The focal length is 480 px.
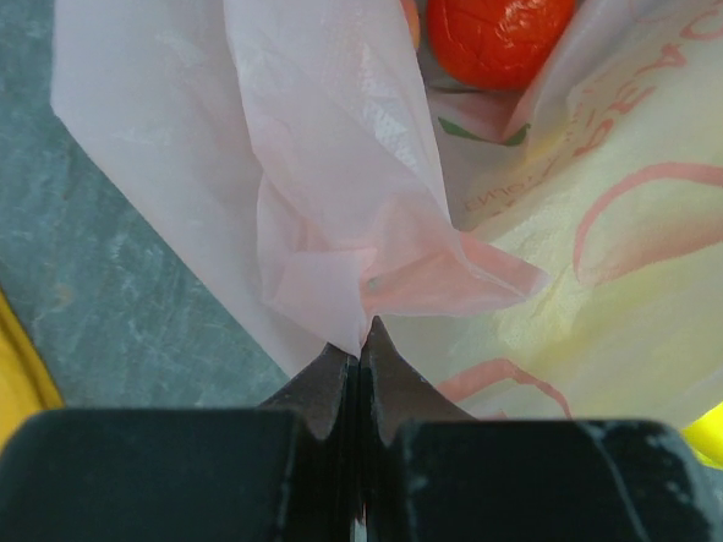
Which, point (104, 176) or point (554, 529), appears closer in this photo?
point (554, 529)

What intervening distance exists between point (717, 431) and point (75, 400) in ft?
1.311

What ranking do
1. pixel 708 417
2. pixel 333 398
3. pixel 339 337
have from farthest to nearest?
pixel 708 417 → pixel 339 337 → pixel 333 398

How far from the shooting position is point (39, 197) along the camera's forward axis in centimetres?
32.9

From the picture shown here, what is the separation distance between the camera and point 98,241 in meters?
0.329

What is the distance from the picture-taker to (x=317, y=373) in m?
0.098

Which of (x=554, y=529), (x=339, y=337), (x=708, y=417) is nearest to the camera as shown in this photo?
(x=554, y=529)

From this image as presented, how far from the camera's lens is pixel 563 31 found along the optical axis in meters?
0.227

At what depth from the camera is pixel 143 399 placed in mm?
344

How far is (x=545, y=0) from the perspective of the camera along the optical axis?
0.223m

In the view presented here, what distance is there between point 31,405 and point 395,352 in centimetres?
33.2

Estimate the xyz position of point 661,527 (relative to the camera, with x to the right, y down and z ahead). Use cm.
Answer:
(1.9, 1.6, 2.9)

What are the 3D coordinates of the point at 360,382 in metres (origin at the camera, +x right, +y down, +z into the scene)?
(0.000, 0.022, 0.096)

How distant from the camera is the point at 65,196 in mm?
327

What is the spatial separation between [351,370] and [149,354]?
0.280 meters

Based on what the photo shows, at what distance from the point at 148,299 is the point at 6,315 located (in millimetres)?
105

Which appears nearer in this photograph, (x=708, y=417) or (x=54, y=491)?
(x=54, y=491)

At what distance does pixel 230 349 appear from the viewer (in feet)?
1.082

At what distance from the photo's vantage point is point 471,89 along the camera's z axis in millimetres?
272

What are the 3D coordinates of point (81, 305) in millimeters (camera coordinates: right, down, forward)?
(-198, 24, 338)

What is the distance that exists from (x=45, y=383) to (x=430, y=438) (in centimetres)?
39.2

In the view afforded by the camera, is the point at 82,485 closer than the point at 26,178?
Yes

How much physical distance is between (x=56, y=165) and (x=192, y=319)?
13.9 cm
